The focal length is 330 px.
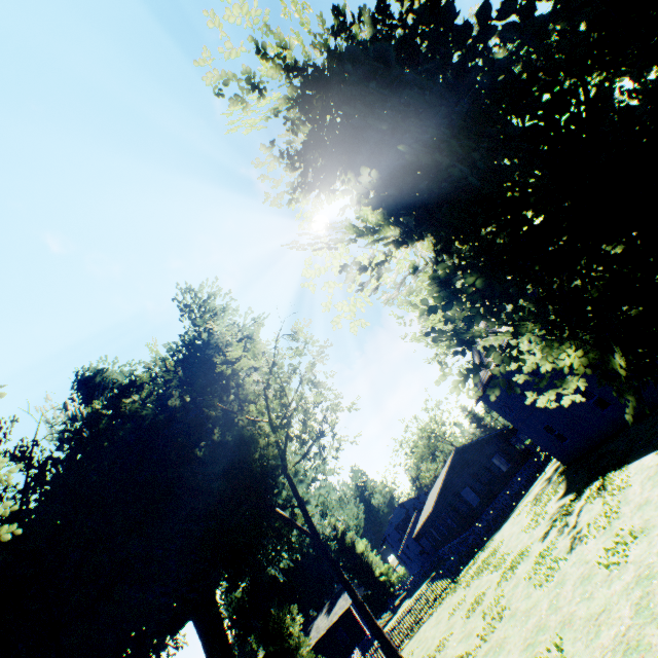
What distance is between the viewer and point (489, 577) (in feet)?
56.4

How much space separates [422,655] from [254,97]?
23.9 m

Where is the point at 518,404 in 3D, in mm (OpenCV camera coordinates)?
(13378, 5329, 23203)

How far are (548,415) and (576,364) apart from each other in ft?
76.6

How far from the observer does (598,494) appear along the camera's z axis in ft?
42.0

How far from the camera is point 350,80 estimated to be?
2609 millimetres

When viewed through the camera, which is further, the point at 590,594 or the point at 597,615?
the point at 590,594

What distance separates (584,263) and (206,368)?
28.1 metres

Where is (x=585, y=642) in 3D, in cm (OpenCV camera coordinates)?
(528, 644, 677)

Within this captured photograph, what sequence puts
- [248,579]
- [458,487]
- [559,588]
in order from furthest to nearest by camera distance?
[248,579] → [458,487] → [559,588]

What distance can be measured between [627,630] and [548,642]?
2.79 m

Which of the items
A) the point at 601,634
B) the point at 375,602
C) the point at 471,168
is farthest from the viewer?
the point at 375,602

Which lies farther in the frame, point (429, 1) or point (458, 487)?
point (458, 487)

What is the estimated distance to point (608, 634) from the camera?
6363 mm

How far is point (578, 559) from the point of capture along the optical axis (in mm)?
9953

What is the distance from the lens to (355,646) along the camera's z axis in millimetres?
38969

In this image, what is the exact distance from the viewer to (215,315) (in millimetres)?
34562

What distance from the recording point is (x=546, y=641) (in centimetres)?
803

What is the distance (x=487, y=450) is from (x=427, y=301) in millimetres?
38979

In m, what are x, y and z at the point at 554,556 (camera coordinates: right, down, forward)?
(7.92, 7.99, 11.55)

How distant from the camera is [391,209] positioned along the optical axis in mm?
2762

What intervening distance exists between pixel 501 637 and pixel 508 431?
29279 millimetres

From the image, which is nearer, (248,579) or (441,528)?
(441,528)
